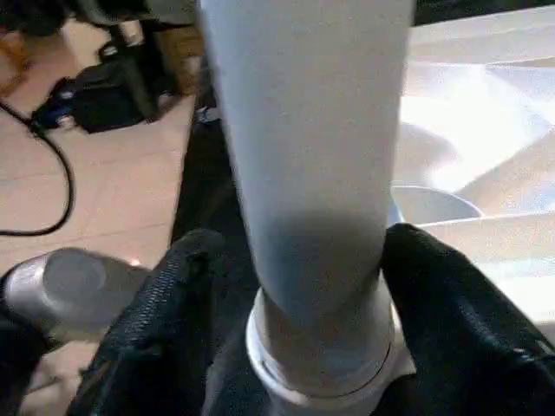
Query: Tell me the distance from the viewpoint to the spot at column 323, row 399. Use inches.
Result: 3.6 inches
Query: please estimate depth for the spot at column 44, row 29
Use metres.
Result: 0.289 metres
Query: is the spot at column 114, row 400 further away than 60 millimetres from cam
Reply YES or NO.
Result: NO
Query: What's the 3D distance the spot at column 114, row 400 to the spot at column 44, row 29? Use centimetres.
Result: 35.0 centimetres
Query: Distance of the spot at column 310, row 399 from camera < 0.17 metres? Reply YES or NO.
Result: YES
